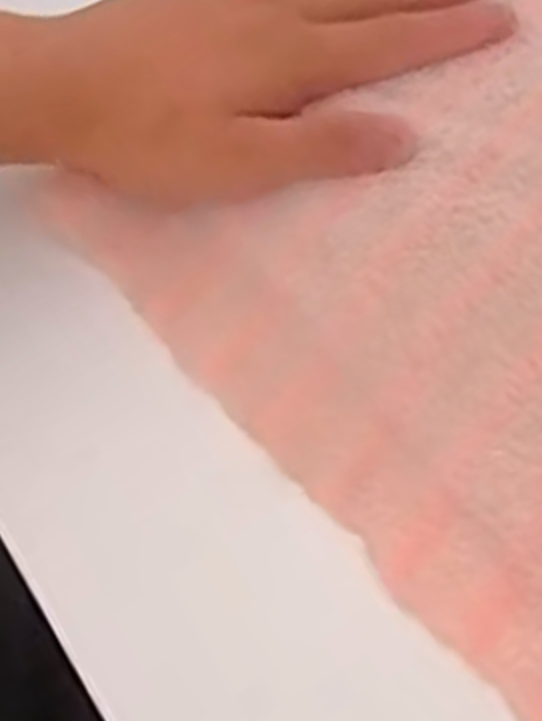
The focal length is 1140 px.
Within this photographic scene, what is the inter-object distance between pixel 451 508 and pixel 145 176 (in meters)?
0.15

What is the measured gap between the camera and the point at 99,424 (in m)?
0.38

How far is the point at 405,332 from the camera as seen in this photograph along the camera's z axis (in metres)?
0.36

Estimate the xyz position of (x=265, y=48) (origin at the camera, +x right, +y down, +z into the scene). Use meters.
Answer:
(-0.002, -0.106, 0.379)

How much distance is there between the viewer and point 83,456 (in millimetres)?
386

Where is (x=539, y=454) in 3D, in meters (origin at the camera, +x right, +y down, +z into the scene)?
(0.078, 0.026, 0.336)

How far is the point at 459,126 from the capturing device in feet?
1.26

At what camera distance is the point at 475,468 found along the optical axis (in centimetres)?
34.2

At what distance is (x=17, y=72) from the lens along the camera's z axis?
1.194 feet

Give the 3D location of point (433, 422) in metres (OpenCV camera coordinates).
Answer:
(0.049, 0.018, 0.350)

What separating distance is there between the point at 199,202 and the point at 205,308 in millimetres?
36

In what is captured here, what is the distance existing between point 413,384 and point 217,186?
0.09m

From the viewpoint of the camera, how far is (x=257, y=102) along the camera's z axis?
37.6 cm

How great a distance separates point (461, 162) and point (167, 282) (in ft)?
0.35

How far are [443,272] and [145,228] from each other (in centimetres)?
10.2

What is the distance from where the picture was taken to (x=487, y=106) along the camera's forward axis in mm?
386

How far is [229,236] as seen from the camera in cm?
38.1
